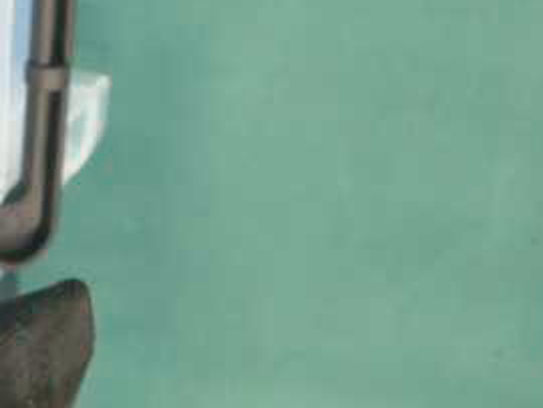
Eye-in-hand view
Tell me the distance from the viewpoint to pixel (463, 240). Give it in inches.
approximately 16.0 in
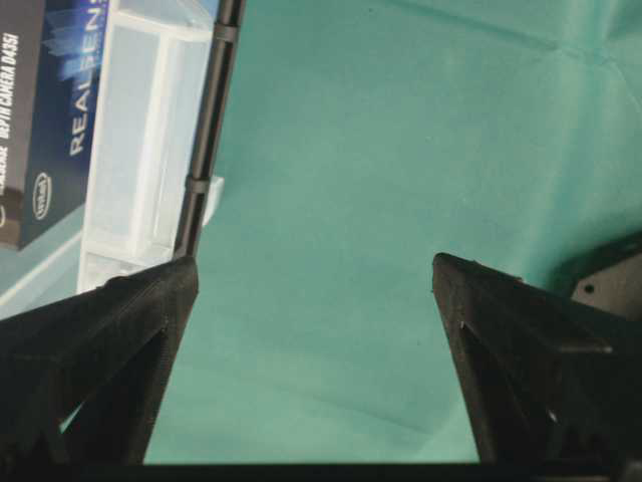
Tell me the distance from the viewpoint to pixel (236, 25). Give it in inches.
approximately 9.3 in
